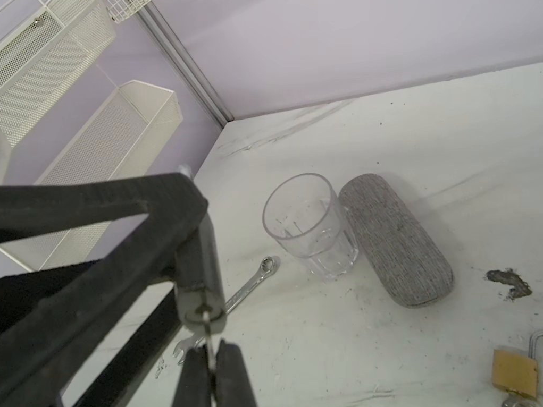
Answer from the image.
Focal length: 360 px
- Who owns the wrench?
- The photo can't tell us.
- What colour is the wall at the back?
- Pale purple
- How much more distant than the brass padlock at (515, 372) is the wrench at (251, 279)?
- The wrench at (251, 279) is farther from the camera than the brass padlock at (515, 372) by 7.1 in.
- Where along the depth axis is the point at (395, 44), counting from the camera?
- The point at (395, 44) sits 21.5 in from the camera.
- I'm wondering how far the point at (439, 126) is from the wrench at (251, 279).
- The estimated distance from the point at (439, 126) to the wrench at (251, 279) is 11.8 in.
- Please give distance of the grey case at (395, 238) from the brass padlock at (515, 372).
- The direct distance between the grey case at (395, 238) and the brass padlock at (515, 372) works out to 4.8 in.
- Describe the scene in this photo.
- A dark gripper reaches in from the left over a worn white surface. On the surface are a clear tumbler, a grey fabric-covered case, a metal wrench and, at the right edge, a brass-coloured padlock. White mesh baskets hang by a pale purple wall in the background.
